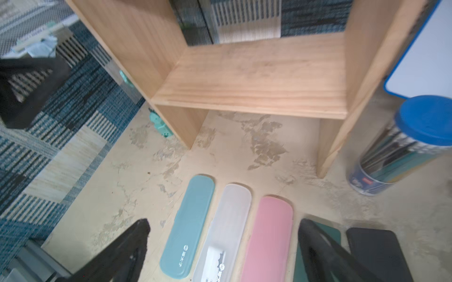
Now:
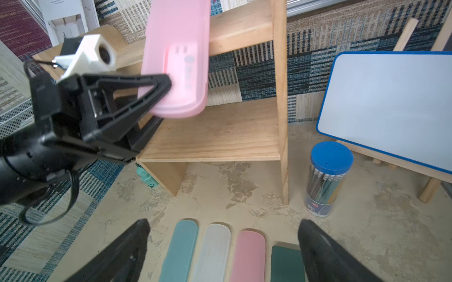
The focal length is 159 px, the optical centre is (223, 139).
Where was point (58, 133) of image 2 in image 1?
moved
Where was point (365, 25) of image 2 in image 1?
out of view
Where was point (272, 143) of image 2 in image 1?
[335, 95]
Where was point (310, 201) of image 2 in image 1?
[360, 176]
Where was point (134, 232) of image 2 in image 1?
on the gripper
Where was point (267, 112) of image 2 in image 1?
[327, 52]
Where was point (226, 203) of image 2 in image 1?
[247, 164]
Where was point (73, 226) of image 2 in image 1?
[88, 165]
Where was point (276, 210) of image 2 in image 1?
[308, 180]
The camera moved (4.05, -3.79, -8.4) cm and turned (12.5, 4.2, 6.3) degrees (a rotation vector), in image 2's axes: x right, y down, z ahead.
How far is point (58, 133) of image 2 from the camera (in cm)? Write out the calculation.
In image 1: it moved, so can't triangulate
Depth ≈ 13.6 cm
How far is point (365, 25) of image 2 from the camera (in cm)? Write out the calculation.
In image 1: out of view, so can't triangulate
Depth ≈ 44.1 cm
